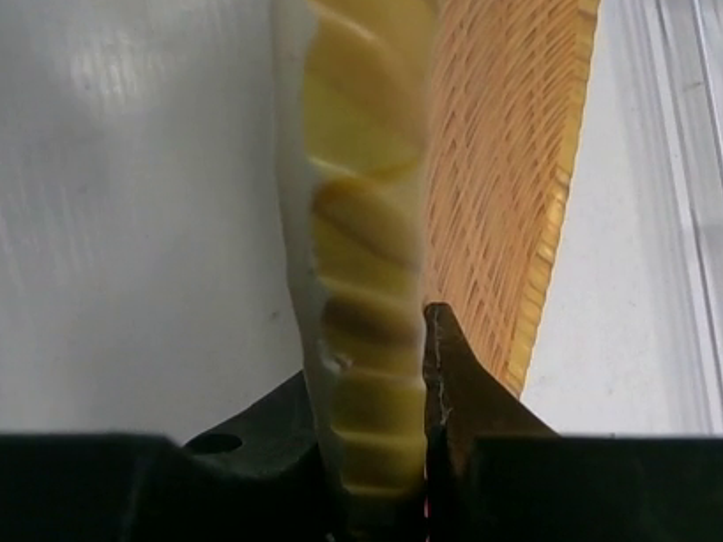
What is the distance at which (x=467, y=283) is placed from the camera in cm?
17.7

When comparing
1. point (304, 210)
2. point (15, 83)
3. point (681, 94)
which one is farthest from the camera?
point (681, 94)

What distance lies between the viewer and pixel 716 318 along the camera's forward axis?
292 millimetres

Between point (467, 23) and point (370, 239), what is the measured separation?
10.0cm

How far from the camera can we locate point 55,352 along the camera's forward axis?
0.180 m

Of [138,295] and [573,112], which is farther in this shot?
[573,112]

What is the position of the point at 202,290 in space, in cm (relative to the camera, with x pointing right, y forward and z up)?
(-4.3, 19.6, -0.5)

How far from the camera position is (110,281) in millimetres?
186

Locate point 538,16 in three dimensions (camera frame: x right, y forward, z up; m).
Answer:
(0.048, 0.183, 0.070)

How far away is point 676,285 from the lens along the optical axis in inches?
11.12

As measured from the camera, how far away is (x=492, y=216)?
18.6 centimetres

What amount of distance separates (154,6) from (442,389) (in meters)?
0.149

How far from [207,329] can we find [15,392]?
0.155 ft

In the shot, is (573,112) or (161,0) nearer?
(161,0)

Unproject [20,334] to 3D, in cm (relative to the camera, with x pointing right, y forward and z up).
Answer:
(-8.2, 17.6, -1.5)

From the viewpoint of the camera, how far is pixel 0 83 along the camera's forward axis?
177 millimetres

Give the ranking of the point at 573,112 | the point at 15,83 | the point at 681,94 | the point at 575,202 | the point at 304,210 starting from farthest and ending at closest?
the point at 681,94 > the point at 575,202 > the point at 573,112 > the point at 15,83 > the point at 304,210

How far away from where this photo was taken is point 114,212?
0.613 ft

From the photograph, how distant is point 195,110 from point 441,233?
8.5 cm

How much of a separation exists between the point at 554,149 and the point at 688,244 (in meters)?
0.105

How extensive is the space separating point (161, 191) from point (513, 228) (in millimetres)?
101

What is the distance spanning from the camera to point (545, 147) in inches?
8.51

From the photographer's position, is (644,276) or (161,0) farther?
(644,276)
